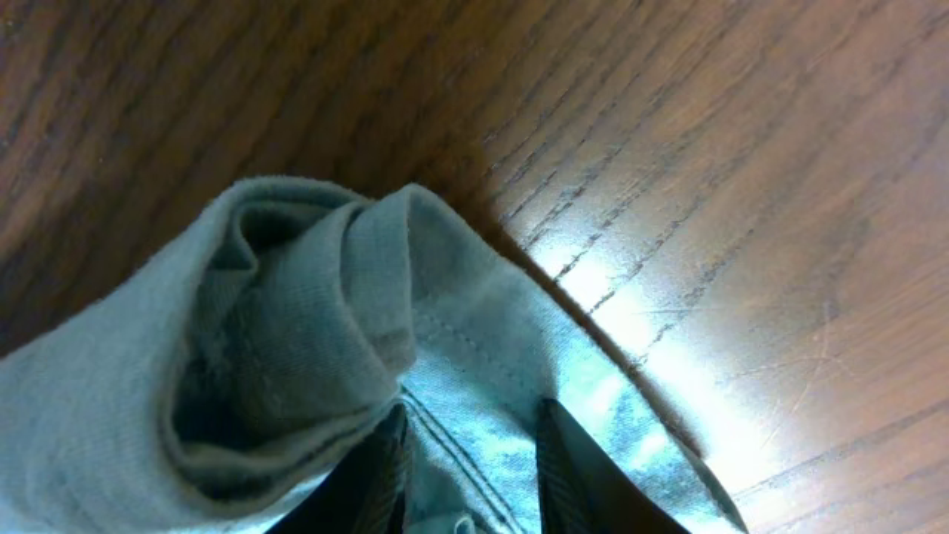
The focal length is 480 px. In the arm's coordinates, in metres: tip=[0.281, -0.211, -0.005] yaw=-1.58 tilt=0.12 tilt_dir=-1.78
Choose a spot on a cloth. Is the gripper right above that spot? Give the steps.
Cloth: at (328, 306)
Where the gripper would land: (466, 425)
Error right in the image ≈ -0.021 m
Error up in the image ≈ 0.036 m
Image right, in the arm's axes = (cos(yaw), sin(yaw)) = (cos(-1.58), sin(-1.58)) = (-0.009, -1.000)
Image up, in the arm's axes = (-sin(yaw), cos(yaw)) = (1.000, -0.009)
Move = error right × image right + error up × image up = -0.021 × (-0.009, -1.000) + 0.036 × (1.000, -0.009) = (0.036, 0.021) m
Target = tip + move = (0.281, -0.211) + (0.036, 0.021) = (0.317, -0.190) m
Length of the move = √(0.036² + 0.021²) = 0.042 m
Lined up (within 0.02 m)? 0.042 ≥ 0.02, so no
